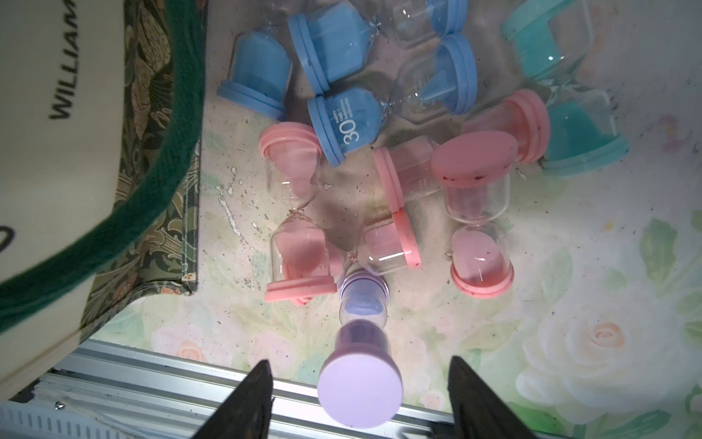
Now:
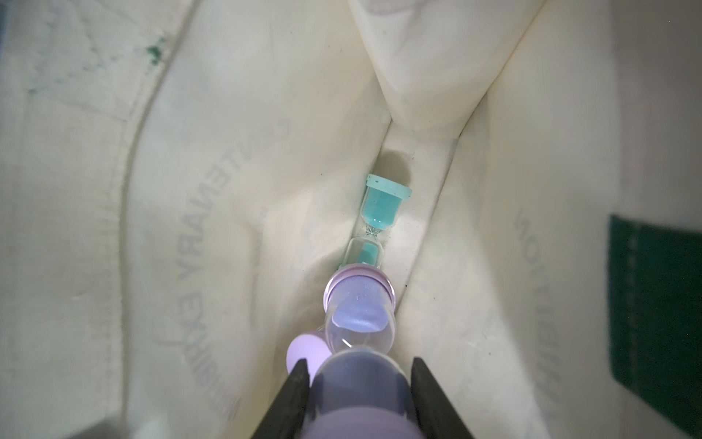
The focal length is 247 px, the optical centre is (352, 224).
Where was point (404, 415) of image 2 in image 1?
moved
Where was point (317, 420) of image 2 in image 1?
moved
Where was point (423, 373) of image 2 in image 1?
on the gripper
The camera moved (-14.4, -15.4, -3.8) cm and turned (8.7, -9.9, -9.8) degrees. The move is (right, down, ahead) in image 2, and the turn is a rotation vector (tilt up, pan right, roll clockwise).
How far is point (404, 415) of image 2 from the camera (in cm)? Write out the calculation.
In image 1: it moved, so can't triangulate
Depth by eye ≈ 7.2 cm
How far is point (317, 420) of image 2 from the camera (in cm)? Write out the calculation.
In image 1: it moved, so can't triangulate
Depth by eye ≈ 6.4 cm
